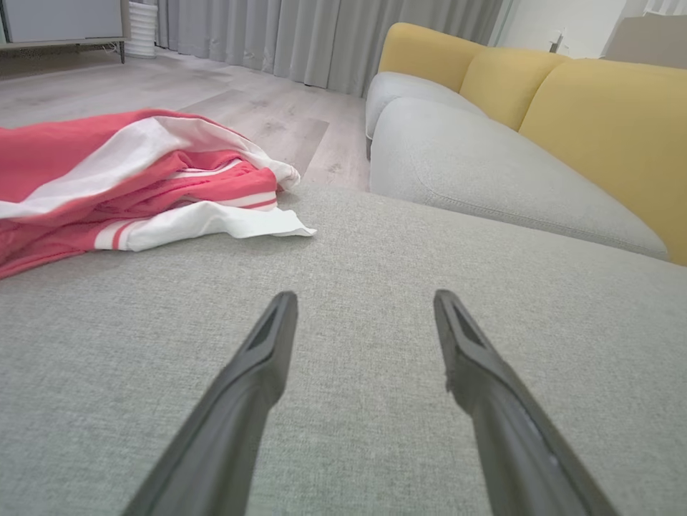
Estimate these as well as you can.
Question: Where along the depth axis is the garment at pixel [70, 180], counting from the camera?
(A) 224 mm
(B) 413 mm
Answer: (A) 224 mm

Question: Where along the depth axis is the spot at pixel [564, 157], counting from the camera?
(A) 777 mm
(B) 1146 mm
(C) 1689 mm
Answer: (B) 1146 mm

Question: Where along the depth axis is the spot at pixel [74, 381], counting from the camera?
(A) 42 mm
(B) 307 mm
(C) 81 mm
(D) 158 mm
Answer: (D) 158 mm

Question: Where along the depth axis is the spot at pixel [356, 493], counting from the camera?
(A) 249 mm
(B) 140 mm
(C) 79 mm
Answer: (B) 140 mm

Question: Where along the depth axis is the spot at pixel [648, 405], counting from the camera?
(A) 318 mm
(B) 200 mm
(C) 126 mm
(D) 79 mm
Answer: (B) 200 mm

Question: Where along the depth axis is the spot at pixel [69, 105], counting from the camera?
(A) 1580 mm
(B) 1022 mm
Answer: (A) 1580 mm

